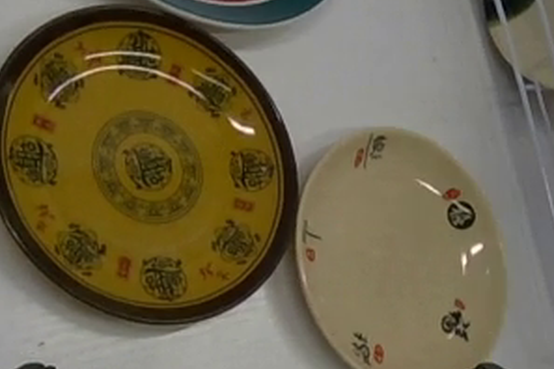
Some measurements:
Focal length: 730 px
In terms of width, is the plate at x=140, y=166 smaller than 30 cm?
Yes.
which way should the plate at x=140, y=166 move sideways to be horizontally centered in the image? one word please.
right
